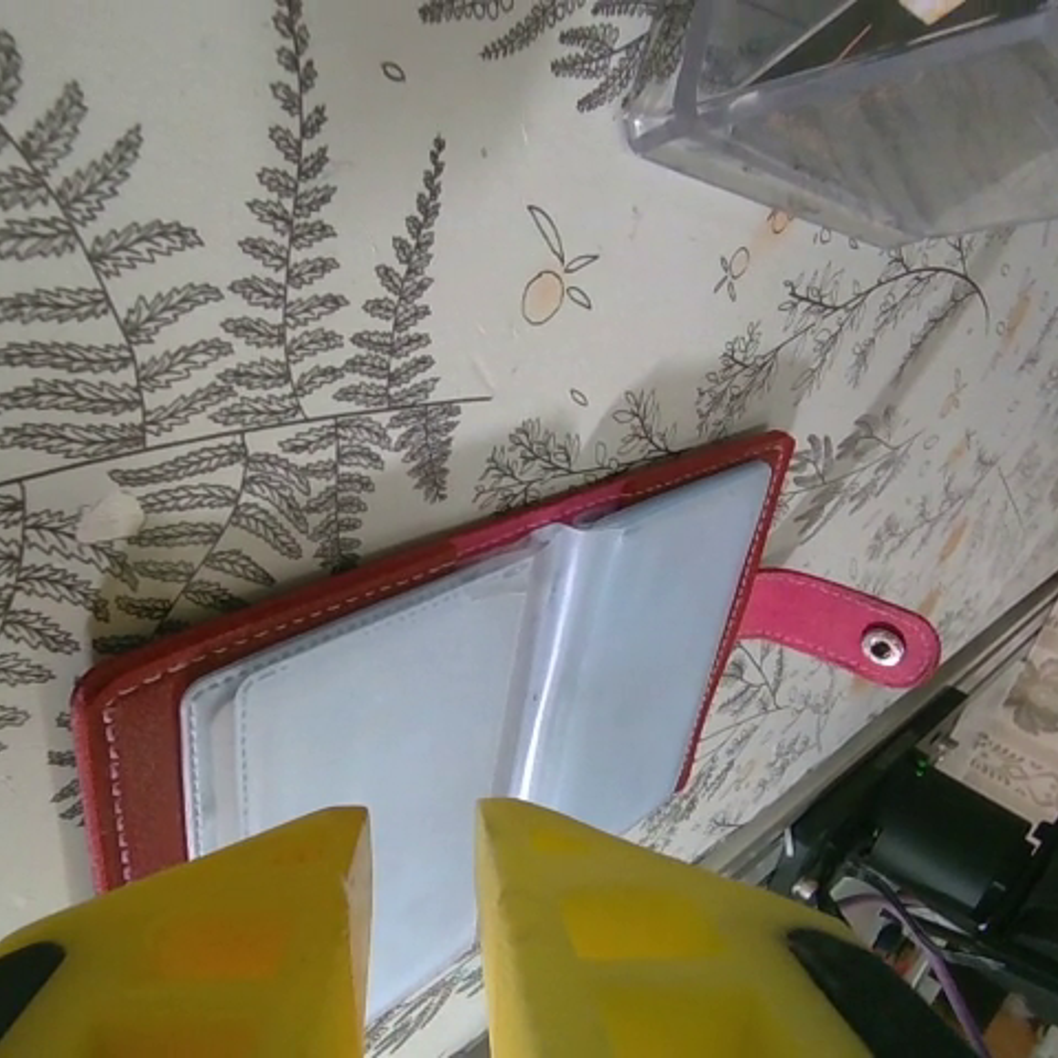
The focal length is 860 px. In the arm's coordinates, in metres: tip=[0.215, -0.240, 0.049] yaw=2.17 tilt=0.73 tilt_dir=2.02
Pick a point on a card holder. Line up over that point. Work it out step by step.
Card holder: at (424, 662)
Going straight down, the gripper lands at: (280, 712)
Gap right in the image ≈ 0.026 m
Gap up in the image ≈ -0.006 m (as if seen from straight overhead; perspective puts the point's pixel above the landing spot)
Image right, in the arm's axes = (cos(yaw), sin(yaw)) = (cos(2.17), sin(2.17)) = (-0.564, 0.826)
Image up, in the arm's axes = (-sin(yaw), cos(yaw)) = (-0.826, -0.564)
Move = gap right × image right + gap up × image up = 0.026 × (-0.564, 0.826) + (-0.006) × (-0.826, -0.564) = (-0.010, 0.025) m
Target = tip + move = (0.215, -0.240) + (-0.010, 0.025) = (0.205, -0.215) m
Distance to move = √((-0.010)² + 0.025²) = 0.027 m
Already lined up (within 0.02 m)? 0.027 ≥ 0.02, so no
